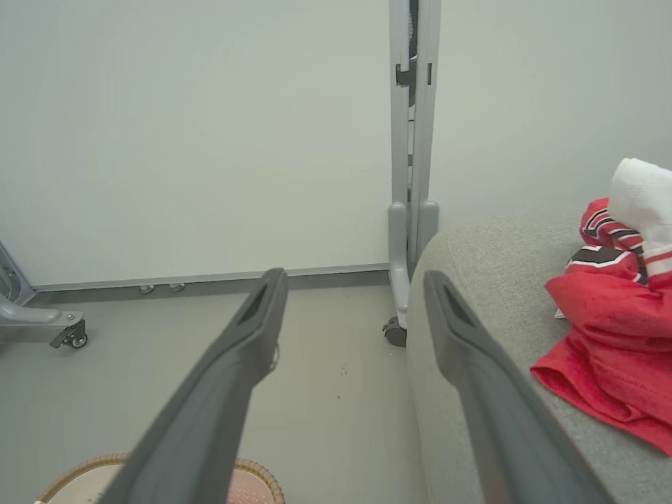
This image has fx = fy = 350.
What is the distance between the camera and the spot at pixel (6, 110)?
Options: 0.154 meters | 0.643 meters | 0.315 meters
0.643 meters
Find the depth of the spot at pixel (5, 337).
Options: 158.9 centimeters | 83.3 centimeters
83.3 centimeters
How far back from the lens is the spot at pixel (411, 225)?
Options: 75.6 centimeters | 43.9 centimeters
75.6 centimeters
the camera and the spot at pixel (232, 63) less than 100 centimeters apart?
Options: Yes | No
Yes
